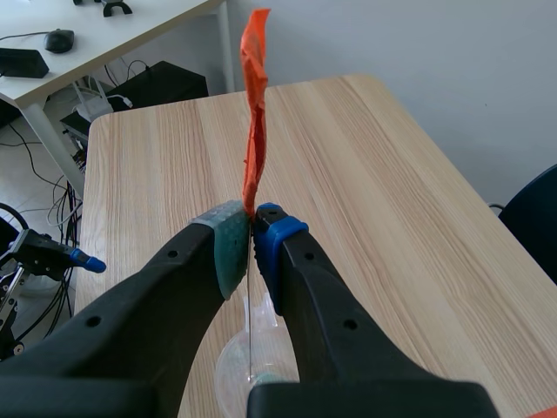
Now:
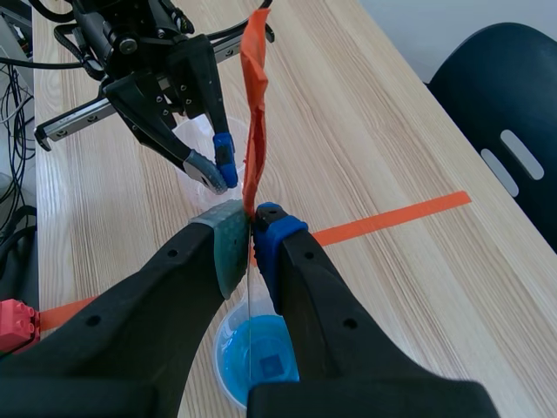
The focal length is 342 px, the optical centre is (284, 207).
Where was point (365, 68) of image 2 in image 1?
[433, 209]
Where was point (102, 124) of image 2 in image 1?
hidden
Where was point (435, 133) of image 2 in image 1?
[531, 298]
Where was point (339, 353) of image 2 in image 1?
on the gripper
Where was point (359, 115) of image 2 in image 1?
[434, 275]
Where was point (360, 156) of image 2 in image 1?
[442, 337]
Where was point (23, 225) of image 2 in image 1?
hidden
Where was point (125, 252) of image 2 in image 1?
out of view
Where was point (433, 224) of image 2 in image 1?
out of view
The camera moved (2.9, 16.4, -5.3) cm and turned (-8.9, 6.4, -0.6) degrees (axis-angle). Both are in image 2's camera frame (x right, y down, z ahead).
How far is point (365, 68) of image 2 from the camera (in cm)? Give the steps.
Match in image 1: (433, 209)
Lens distortion: small
Corrected for the turn = (433, 209) rotated by (8.9, -6.4, 0.6) degrees = (391, 158)
Shift in y = 158 − 68 = 90 px
Pixels from centre = 158 − 207 = -49 px
Depth = (focal length × move down − pixels from centre × move ahead) / shift = (342 × 16.4 − (-49) × (-5.3)) / 90 = (5608.8 − 259.7) / 90 = 5349.1 / 90 = 59.4 cm
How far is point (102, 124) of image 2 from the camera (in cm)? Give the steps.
Match in image 1: hidden, so can't triangulate
Depth by eye ≈ 47.4 cm
